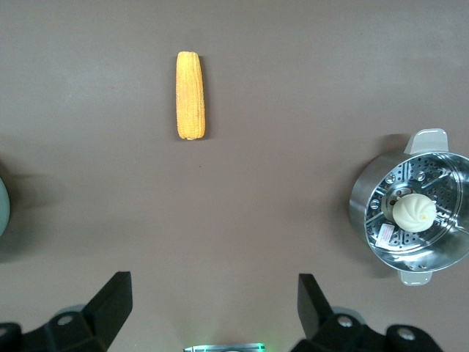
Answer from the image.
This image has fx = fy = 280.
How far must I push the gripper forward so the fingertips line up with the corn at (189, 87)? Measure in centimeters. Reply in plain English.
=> Projected onto the approach axis, the distance from the fingertips to the corn at (189, 87) comes to 36cm.
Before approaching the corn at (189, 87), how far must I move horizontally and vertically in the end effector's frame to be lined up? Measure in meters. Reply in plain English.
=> To line the gripper up with the corn at (189, 87) in its own frame, it should move 0.07m to the left and 0.18m up.
